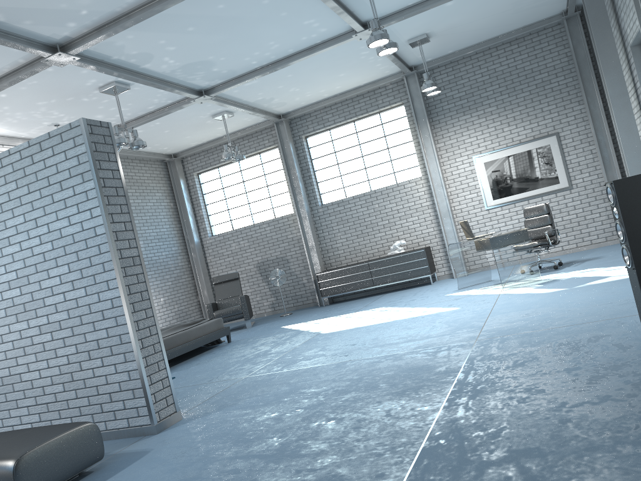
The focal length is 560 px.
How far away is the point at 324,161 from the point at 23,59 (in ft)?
20.7

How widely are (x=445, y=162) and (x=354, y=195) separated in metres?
1.97

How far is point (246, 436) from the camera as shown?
3613 mm

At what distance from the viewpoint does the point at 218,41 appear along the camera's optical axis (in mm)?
7143

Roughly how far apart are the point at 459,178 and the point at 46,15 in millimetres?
7271

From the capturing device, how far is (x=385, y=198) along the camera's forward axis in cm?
1092

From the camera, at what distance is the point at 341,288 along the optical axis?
427 inches

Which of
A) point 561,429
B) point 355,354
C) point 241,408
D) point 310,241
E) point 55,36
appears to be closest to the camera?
point 561,429

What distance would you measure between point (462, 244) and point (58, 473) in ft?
21.6

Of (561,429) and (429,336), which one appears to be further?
(429,336)

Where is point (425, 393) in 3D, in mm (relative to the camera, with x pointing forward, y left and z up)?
(3586, -677, -989)

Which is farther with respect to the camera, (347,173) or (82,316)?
(347,173)

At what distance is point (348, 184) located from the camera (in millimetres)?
11404

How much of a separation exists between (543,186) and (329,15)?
16.5ft

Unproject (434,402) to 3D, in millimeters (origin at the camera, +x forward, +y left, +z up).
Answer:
(3362, -692, -980)

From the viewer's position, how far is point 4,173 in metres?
4.66

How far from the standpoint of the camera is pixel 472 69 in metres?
10.1

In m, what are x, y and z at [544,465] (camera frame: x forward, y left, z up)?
(2.23, -0.90, -0.90)

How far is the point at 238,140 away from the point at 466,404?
9.79 metres

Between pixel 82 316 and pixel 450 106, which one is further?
pixel 450 106

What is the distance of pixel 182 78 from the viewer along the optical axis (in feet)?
26.6

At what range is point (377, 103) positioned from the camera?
10860 mm

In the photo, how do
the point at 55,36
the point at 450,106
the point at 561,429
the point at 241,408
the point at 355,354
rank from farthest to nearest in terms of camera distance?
the point at 450,106 > the point at 55,36 > the point at 355,354 > the point at 241,408 > the point at 561,429
